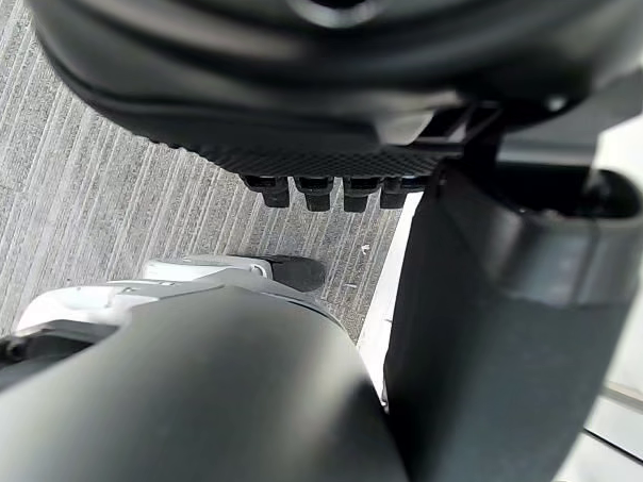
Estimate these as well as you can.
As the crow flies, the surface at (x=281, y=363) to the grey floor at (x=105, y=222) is 641 mm.
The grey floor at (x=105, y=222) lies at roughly 585 mm from the camera.
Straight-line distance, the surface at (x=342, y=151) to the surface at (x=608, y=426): 222 mm.
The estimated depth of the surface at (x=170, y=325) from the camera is 74 mm.
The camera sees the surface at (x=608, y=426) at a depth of 164 mm.
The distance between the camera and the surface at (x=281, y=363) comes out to 68 mm.
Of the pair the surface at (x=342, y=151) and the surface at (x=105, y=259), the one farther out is the surface at (x=105, y=259).
